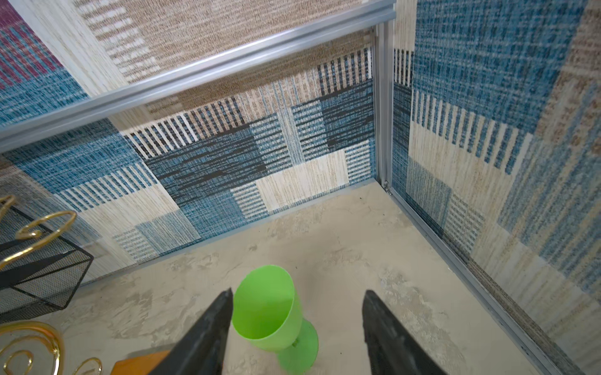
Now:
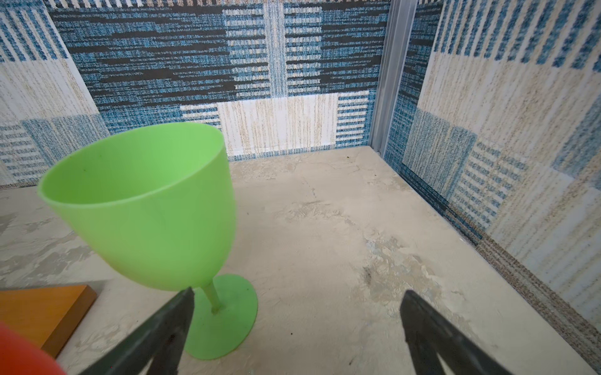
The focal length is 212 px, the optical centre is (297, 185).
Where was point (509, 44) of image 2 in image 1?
[458, 137]
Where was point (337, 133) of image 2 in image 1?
[349, 175]
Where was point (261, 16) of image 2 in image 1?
[276, 119]
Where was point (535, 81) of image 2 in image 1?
[477, 166]
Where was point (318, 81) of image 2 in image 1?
[326, 145]
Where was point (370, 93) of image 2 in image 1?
[370, 141]
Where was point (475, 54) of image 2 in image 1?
[439, 134]
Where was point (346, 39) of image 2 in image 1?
[342, 113]
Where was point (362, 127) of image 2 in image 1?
[368, 165]
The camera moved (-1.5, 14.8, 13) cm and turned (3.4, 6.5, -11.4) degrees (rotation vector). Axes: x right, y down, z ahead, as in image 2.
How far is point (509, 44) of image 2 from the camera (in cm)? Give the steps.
Match in image 1: (458, 137)
Lens distortion: small, but non-square pixels can throw off triangulation
Estimated depth ≈ 24.1 cm
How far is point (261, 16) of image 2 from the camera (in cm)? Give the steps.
Match in image 1: (276, 119)
Lens distortion: small, but non-square pixels can throw off triangulation
Estimated depth ≈ 36.5 cm
